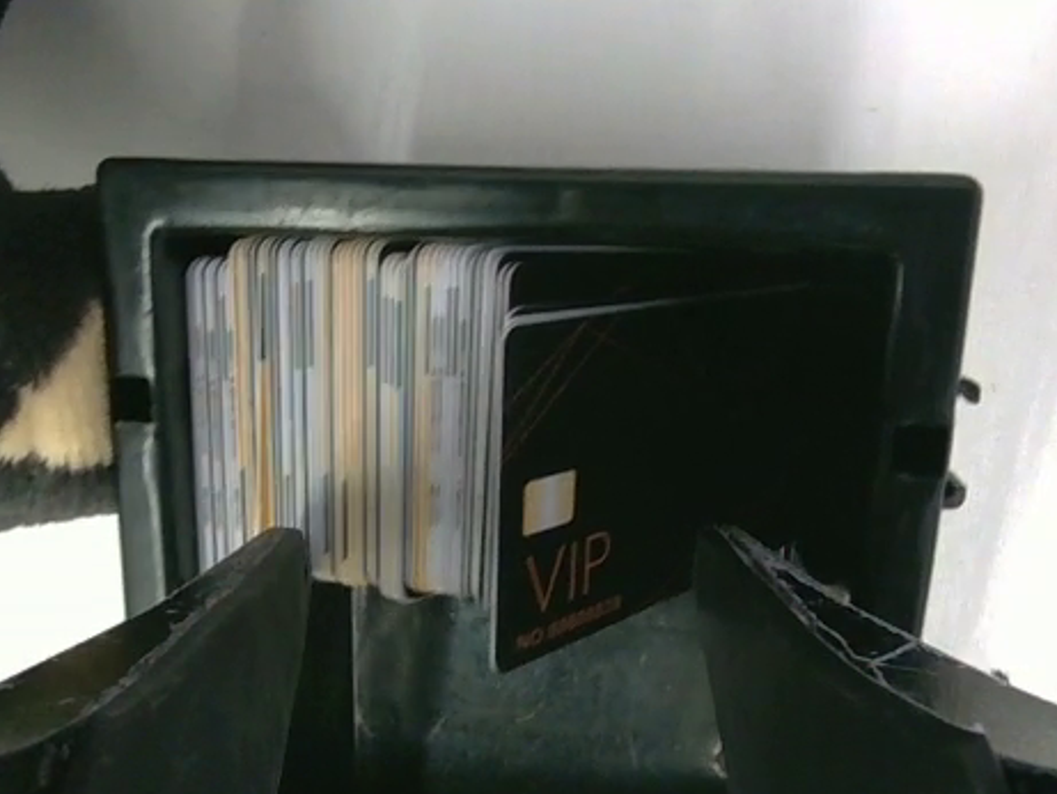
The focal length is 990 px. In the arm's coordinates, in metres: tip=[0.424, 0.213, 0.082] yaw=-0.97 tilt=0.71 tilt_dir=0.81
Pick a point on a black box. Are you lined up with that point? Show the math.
Black box: pixel (528, 200)
Going straight down, the gripper lands at: (498, 544)
Gap right in the picture ≈ 0.004 m
Gap up in the picture ≈ 0.050 m
Picture right, in the arm's axes = (cos(yaw), sin(yaw)) = (cos(-0.97), sin(-0.97)) = (0.565, -0.825)
Picture up, in the arm's axes = (-sin(yaw), cos(yaw)) = (0.825, 0.565)
Move = gap right × picture right + gap up × picture up = 0.004 × (0.565, -0.825) + 0.050 × (0.825, 0.565) = (0.044, 0.025) m
New position = tip + move = (0.424, 0.213) + (0.044, 0.025) = (0.468, 0.238) m
Distance to move = √(0.044² + 0.025²) = 0.051 m
Lined up (within 0.02 m)? 0.051 ≥ 0.02, so no
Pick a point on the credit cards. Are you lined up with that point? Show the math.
Credit cards: pixel (322, 395)
Going straight down, the gripper lands at: (498, 544)
Gap right in the picture ≈ -0.026 m
Gap up in the picture ≈ 0.023 m
Picture right, in the arm's axes = (cos(yaw), sin(yaw)) = (cos(-0.97), sin(-0.97)) = (0.565, -0.825)
Picture up, in the arm's axes = (-sin(yaw), cos(yaw)) = (0.825, 0.565)
Move = gap right × picture right + gap up × picture up = -0.026 × (0.565, -0.825) + 0.023 × (0.825, 0.565) = (0.004, 0.034) m
New position = tip + move = (0.424, 0.213) + (0.004, 0.034) = (0.428, 0.247) m
Distance to move = √(0.004² + 0.034²) = 0.034 m
Lined up (within 0.02 m)? 0.034 ≥ 0.02, so no
